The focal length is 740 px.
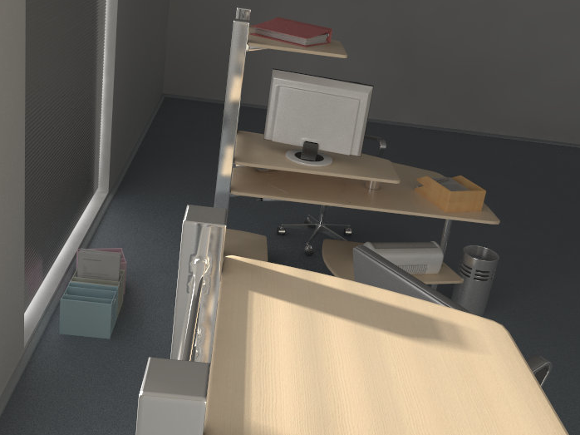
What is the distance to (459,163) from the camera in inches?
285

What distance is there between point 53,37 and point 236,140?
105cm

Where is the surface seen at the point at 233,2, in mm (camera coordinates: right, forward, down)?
(-593, 7728, -2274)

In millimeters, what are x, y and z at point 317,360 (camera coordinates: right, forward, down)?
(38, 1053, 203)

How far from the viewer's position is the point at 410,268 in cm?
408

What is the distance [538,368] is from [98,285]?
7.18 ft

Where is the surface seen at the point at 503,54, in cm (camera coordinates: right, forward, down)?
(233, 805, -178)

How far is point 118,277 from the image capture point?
3.81m

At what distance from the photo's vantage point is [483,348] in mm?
1149

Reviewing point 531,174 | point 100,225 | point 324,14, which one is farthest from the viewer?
point 324,14

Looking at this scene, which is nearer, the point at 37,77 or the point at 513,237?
the point at 37,77

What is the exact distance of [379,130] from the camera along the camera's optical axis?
314 inches

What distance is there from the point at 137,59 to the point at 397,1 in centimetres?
320

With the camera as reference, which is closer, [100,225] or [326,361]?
[326,361]

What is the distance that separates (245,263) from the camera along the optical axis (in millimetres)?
1306

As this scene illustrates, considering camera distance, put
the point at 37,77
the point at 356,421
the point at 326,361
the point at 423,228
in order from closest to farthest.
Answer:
the point at 356,421
the point at 326,361
the point at 37,77
the point at 423,228

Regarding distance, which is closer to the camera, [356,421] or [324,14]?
[356,421]

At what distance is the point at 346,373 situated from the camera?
103 cm

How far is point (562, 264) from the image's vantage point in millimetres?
5267

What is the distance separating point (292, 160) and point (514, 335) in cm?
167

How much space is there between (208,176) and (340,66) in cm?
276

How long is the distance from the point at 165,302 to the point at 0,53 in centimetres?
183

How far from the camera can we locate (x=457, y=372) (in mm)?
1076
